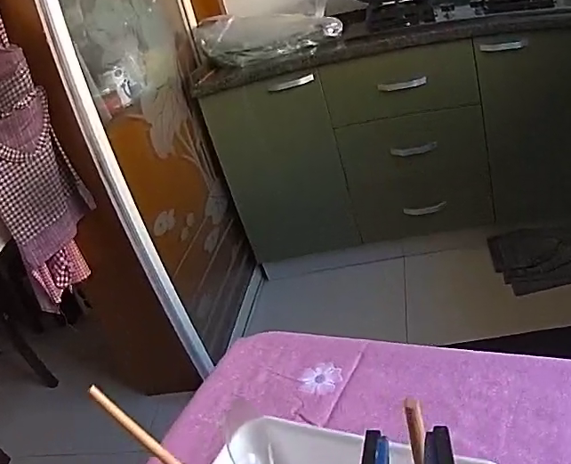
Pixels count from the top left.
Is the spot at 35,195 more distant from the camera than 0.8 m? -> yep
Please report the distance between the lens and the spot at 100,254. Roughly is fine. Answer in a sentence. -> Along the camera's viewing axis, the spot at 100,254 is 1.4 m out.
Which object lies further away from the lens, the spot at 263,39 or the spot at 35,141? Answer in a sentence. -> When the spot at 263,39 and the spot at 35,141 are compared by camera distance, the farther is the spot at 263,39.
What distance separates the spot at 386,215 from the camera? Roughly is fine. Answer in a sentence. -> Seen from the camera, the spot at 386,215 lies at a depth of 1.9 m.
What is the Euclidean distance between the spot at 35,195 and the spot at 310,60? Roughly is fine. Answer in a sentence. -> The distance separating the spot at 35,195 and the spot at 310,60 is roughly 0.9 m.
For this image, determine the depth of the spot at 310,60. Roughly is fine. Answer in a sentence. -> The spot at 310,60 is at a depth of 1.6 m.
